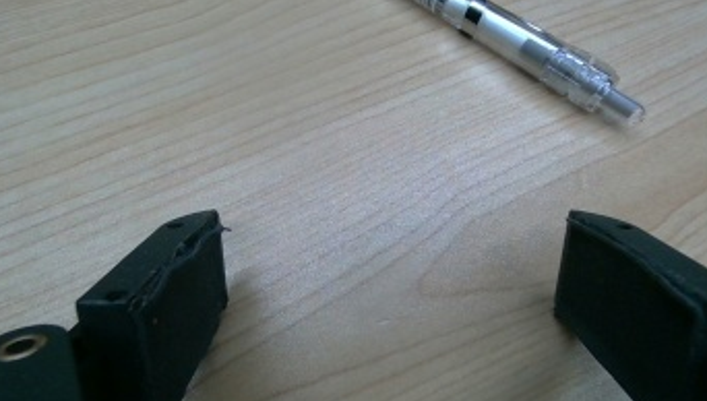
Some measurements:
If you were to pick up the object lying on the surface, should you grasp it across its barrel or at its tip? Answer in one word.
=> Barrel
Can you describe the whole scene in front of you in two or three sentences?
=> I'm looking down at a pale wooden surface with visible grain lines. A pen with silver, clear and black parts lies at an angle near the top right, partly cut off by the upper edge of the view. My black gripper fingers are at the lower left and right, spread apart with nothing between them.
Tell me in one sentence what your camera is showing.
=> My two black gripper fingers are open above a light wood-grain surface, with a silver and clear pen lying near the top of the view.
What depth does the camera see the pen at column 499, row 29 at, in centimetres? Return JSON.
=> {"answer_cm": 13.8}
